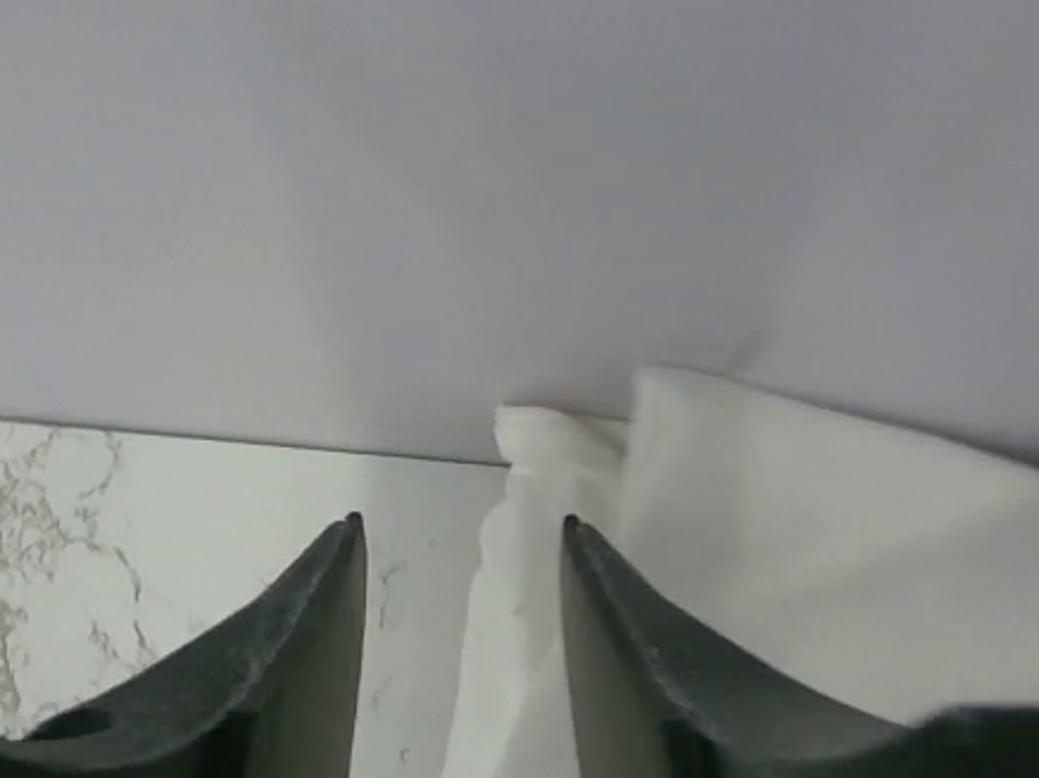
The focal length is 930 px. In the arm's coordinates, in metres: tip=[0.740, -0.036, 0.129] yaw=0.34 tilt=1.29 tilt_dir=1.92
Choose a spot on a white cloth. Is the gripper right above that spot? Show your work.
White cloth: pixel (914, 572)
Spot straight below the gripper: (478, 633)
Error right in the image ~ 0.093 m
Error up in the image ~ 0.007 m
Image right, in the arm's axes = (cos(yaw), sin(yaw)) = (cos(0.34), sin(0.34)) = (0.943, 0.333)
Image up, in the arm's axes = (-sin(yaw), cos(yaw)) = (-0.333, 0.943)
Move = error right * image right + error up * image up = 0.093 * (0.943, 0.333) + 0.007 * (-0.333, 0.943) = (0.085, 0.038) m
Goal = tip + move = (0.740, -0.036) + (0.085, 0.038) = (0.825, 0.002) m
Distance to move = sqrt(0.085**2 + 0.038**2) = 0.093 m
Lined up (within 0.02 m)? 0.093 >= 0.02, so no
